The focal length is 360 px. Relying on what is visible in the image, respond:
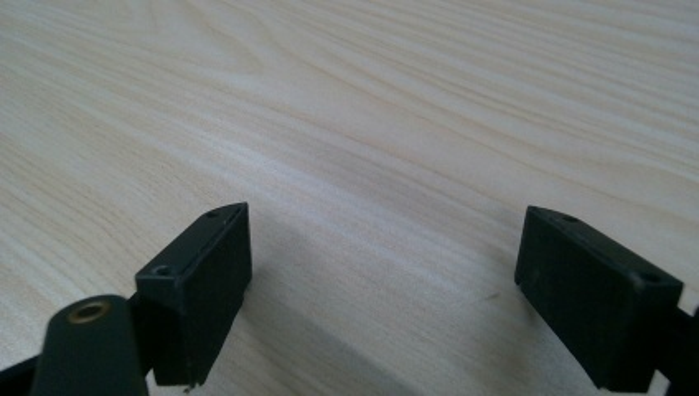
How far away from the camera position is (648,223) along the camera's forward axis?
0.111 metres

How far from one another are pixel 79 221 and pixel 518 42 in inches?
7.08

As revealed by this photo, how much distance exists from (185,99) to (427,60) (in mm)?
98

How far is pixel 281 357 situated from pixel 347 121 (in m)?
0.082

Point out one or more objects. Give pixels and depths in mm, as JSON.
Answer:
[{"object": "table", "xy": [371, 124], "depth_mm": 132}]

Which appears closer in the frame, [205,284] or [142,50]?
[205,284]

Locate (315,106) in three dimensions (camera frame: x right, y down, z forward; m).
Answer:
(-0.013, -0.035, 0.136)

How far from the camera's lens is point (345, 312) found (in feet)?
0.324

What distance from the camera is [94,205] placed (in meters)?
0.114

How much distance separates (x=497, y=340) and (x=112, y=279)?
10.9 cm

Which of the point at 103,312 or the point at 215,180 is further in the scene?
the point at 215,180

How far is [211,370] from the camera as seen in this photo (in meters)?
0.091

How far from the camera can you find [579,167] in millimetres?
122

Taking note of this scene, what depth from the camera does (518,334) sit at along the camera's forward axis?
0.096 meters

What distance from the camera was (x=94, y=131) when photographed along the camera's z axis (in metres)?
0.129

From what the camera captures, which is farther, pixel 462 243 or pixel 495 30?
pixel 495 30

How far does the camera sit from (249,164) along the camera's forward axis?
0.123 metres

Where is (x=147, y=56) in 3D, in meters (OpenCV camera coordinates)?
(-0.084, -0.059, 0.149)
